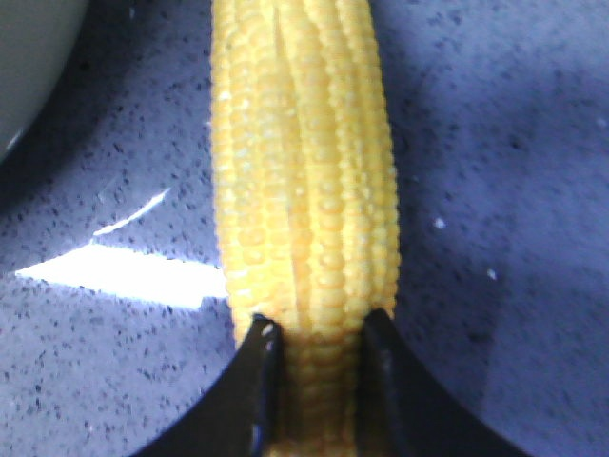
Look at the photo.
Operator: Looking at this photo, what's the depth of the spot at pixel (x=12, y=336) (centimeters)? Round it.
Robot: 17 centimeters
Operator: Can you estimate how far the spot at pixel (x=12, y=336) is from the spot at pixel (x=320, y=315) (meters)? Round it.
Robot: 0.13 meters
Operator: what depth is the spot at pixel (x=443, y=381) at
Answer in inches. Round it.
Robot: 6 inches
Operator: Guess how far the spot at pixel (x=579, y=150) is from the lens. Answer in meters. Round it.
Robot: 0.15 meters
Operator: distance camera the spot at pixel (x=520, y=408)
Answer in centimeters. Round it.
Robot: 15 centimeters
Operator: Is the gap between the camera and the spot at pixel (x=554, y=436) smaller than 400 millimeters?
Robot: Yes
